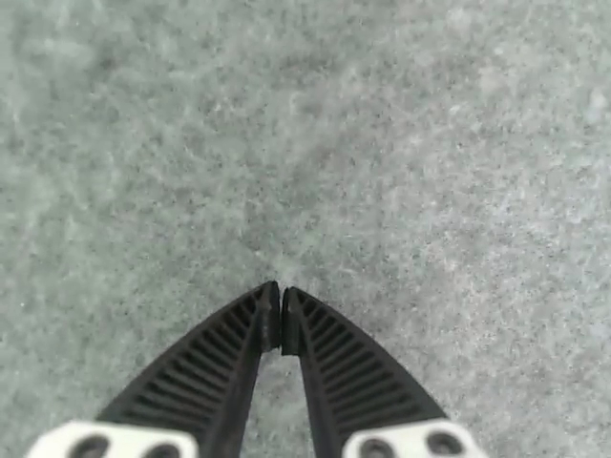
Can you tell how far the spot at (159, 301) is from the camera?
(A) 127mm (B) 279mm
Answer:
A
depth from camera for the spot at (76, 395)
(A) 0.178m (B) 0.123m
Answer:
B
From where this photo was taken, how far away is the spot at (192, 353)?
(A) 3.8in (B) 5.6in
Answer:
A
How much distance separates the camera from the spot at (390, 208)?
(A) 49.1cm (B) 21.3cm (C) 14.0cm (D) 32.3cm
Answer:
C
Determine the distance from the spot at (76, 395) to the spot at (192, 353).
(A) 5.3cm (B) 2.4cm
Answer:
A
